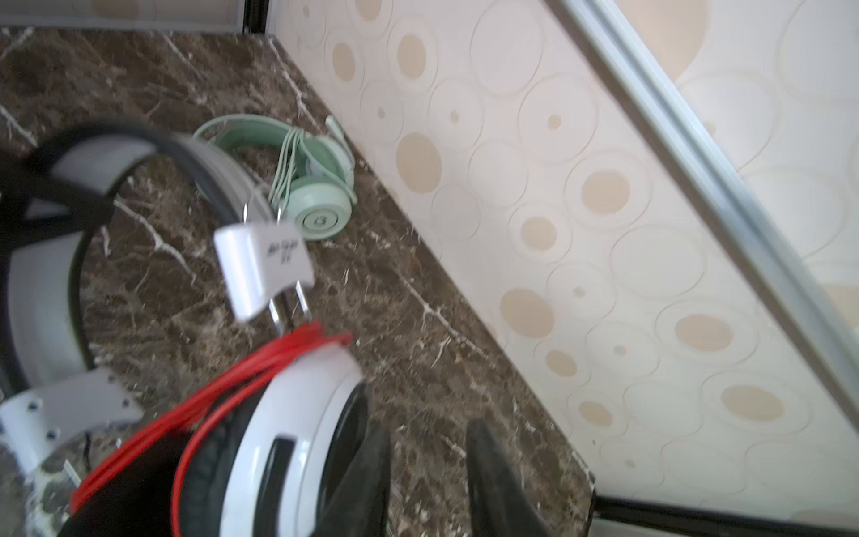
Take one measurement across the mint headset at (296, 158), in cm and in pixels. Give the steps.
Actual size: about 21.3 cm
Edge pixels: (251, 114), (351, 212)
Size in the image = sqrt((351 - 251)^2 + (212 - 114)^2) = 140 px
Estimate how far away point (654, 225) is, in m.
0.391
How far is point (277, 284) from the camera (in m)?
0.131
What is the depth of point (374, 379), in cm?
45.8
